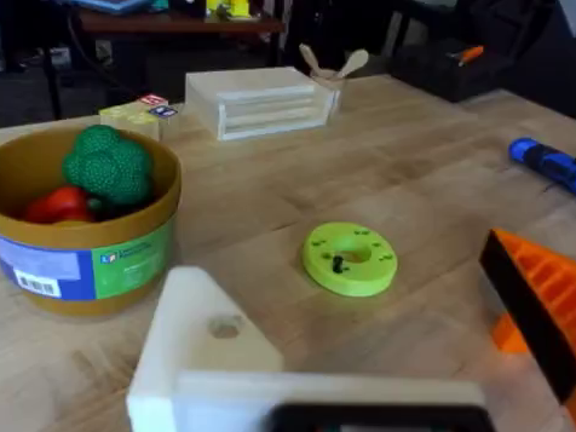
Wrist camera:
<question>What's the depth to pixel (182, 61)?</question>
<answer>Pixel (182, 61) appears at a camera distance of 3415 millimeters.</answer>
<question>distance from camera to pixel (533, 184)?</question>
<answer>Relative to the camera, pixel (533, 184) sits at a depth of 641 millimeters.</answer>
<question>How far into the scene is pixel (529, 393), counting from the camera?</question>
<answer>From the lens, pixel (529, 393) is about 346 millimeters away.</answer>
